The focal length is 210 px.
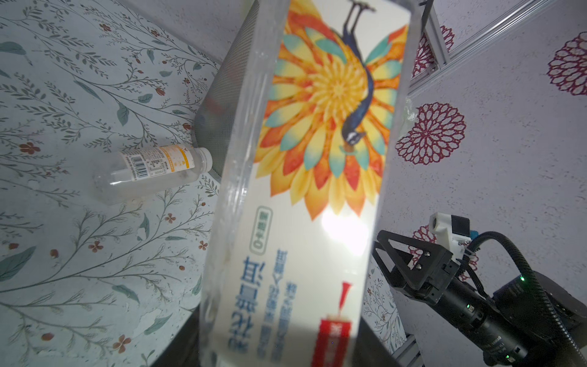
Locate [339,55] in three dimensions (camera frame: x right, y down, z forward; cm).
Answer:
(2.0, -3.8, 6.6)

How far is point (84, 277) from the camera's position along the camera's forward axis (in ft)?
0.729

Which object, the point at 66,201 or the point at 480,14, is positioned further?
the point at 480,14

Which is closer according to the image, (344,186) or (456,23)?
(344,186)

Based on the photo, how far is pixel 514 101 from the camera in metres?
0.570

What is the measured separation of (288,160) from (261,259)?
30 millimetres

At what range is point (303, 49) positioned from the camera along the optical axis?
2.62 inches

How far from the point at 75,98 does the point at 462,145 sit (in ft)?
3.048

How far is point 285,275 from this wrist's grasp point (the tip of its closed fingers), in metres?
0.040

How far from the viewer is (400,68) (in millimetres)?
66

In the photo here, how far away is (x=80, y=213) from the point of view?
0.788ft

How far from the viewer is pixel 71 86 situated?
0.938 feet

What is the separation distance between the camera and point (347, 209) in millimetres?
64

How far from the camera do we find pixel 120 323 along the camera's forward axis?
0.743 ft

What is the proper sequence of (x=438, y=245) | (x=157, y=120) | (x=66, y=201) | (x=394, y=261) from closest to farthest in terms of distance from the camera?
(x=66, y=201)
(x=438, y=245)
(x=394, y=261)
(x=157, y=120)

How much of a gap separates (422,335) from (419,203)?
387 mm

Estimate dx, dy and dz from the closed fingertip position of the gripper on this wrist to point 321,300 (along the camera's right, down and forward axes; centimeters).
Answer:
(1.4, -1.8, -3.3)

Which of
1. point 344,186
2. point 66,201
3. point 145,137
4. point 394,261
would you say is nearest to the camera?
point 344,186

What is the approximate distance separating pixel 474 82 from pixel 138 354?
0.990 m

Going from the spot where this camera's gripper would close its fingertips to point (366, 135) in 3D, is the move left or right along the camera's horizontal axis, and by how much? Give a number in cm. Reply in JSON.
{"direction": "right", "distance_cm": 2.9}

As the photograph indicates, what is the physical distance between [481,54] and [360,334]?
3.058 ft

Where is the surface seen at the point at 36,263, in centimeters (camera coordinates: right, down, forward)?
(-23.8, 7.6, 20.4)

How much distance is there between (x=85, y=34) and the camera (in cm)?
33.0

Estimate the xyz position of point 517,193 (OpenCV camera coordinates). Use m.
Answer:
(0.634, 0.029, 0.541)

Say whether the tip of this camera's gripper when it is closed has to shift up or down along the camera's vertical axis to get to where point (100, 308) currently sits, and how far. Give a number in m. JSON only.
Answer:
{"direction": "down", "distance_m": 0.076}

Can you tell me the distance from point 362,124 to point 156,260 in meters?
0.300

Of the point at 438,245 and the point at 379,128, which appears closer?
the point at 379,128
